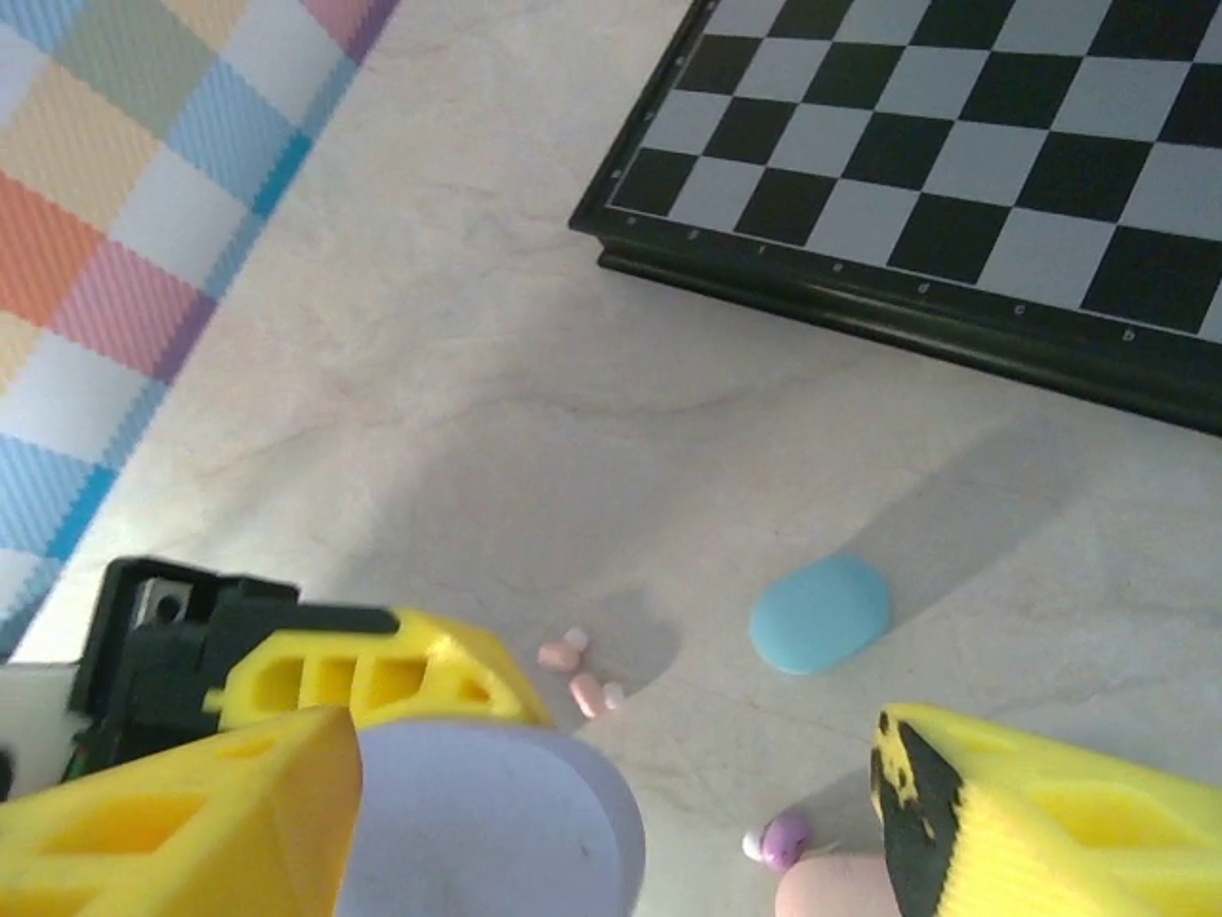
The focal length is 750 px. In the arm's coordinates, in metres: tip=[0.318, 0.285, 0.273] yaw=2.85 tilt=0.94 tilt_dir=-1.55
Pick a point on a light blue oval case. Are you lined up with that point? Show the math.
Light blue oval case: at (821, 612)
Where the gripper would land if lowered vertically: (853, 775)
Gap right in the image ≈ -0.001 m
Gap up in the image ≈ 0.062 m
Image right, in the arm's axes = (cos(yaw), sin(yaw)) = (cos(2.85), sin(2.85)) = (-0.958, 0.287)
Image up, in the arm's axes = (-sin(yaw), cos(yaw)) = (-0.287, -0.958)
Move = gap right * image right + gap up * image up = -0.001 * (-0.958, 0.287) + 0.062 * (-0.287, -0.958) = (-0.017, -0.060) m
Target = tip + move = (0.318, 0.285) + (-0.017, -0.060) = (0.301, 0.225) m
Distance to move = sqrt((-0.017)^2 + (-0.060)^2) = 0.062 m
Lined up (within 0.02 m)? 0.062 >= 0.02, so no
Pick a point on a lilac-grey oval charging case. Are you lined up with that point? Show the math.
Lilac-grey oval charging case: at (501, 828)
Where the gripper would land if lowered vertically: (853, 775)
Gap right in the image ≈ -0.026 m
Gap up in the image ≈ -0.011 m
Image right, in the arm's axes = (cos(yaw), sin(yaw)) = (cos(2.85), sin(2.85)) = (-0.958, 0.287)
Image up, in the arm's axes = (-sin(yaw), cos(yaw)) = (-0.287, -0.958)
Move = gap right * image right + gap up * image up = -0.026 * (-0.958, 0.287) + (-0.011) * (-0.287, -0.958) = (0.028, 0.003) m
Target = tip + move = (0.318, 0.285) + (0.028, 0.003) = (0.346, 0.288) m
Distance to move = sqrt(0.028^2 + 0.003^2) = 0.028 m
Lined up (within 0.02 m)? 0.028 >= 0.02, so no
